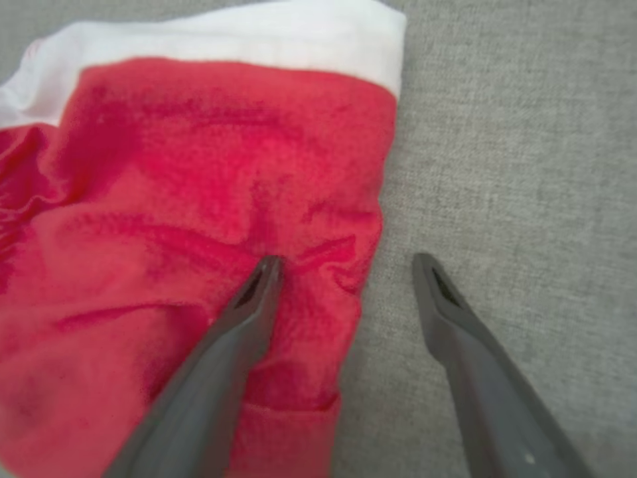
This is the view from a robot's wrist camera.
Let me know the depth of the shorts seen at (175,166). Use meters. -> 0.108
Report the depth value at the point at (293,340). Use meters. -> 0.097
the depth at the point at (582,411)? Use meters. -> 0.076
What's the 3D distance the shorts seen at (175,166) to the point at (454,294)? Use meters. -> 0.093
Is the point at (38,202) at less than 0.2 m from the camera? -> Yes.
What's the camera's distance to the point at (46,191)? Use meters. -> 0.128
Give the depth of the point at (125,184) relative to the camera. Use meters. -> 0.114
